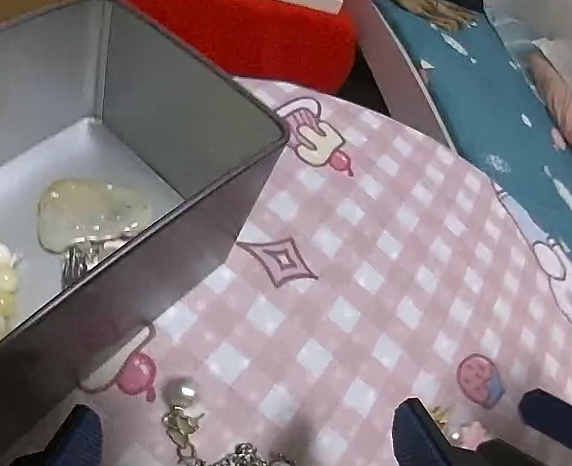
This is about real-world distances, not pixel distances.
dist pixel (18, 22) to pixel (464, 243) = 23cm
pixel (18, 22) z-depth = 11cm
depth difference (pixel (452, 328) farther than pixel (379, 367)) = 3cm
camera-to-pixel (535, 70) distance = 125cm
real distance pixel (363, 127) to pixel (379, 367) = 14cm
